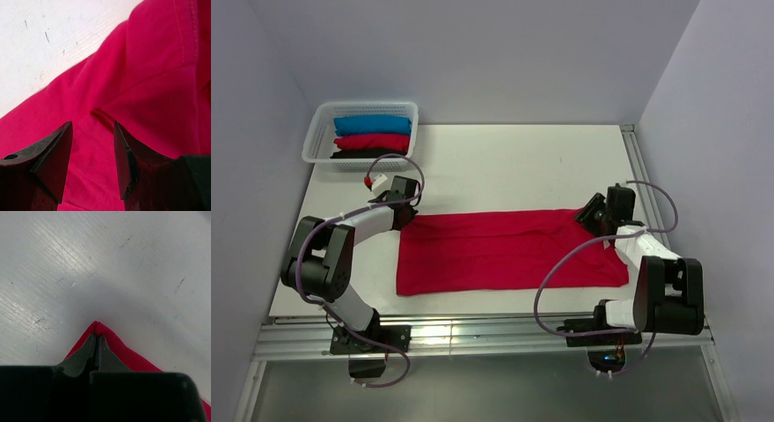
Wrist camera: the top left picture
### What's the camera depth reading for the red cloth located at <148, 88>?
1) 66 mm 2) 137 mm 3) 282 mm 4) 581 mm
2

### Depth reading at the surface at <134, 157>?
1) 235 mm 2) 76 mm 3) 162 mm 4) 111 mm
2

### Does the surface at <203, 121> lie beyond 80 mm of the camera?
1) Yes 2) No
1

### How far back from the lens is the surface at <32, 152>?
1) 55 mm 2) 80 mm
2

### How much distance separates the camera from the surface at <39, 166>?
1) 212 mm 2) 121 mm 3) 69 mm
3

